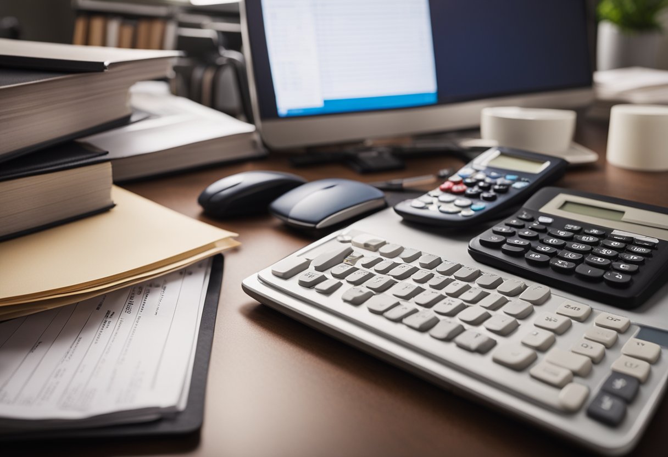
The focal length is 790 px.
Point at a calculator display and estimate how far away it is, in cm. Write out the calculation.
Position in the image: (593, 211)
Edge pixels: (559, 206), (623, 216)
Span in the image = √((623 − 559)² + (216 − 206)²) = 65 px
True span ≈ 4.6 cm
Depth = focal length × true span / span in the image = 790 × 4.6 / 65 = 55.9 cm
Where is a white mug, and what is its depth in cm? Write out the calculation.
Position in the image: (529, 128)
Edge pixels: (480, 122), (573, 133)
Span in the image = √((573 − 480)² + (133 − 122)²) = 94 px
True span ≈ 8.9 cm
Depth = focal length × true span / span in the image = 790 × 8.9 / 94 = 74.8 cm
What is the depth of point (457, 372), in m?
0.42
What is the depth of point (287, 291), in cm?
49.3
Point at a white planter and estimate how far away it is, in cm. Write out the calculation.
Position in the image: (626, 47)
Edge pixels: (597, 45), (658, 50)
Span in the image = √((658 − 597)² + (50 − 45)²) = 61 px
True span ≈ 10.3 cm
Depth = focal length × true span / span in the image = 790 × 10.3 / 61 = 133.4 cm
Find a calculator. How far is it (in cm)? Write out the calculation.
Position in the image: (483, 188)
Edge pixels: (404, 218), (565, 160)
Span in the image = √((565 − 404)² + (218 − 160)²) = 171 px
True span ≈ 13.2 cm
Depth = focal length × true span / span in the image = 790 × 13.2 / 171 = 61.0 cm
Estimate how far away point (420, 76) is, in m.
0.82
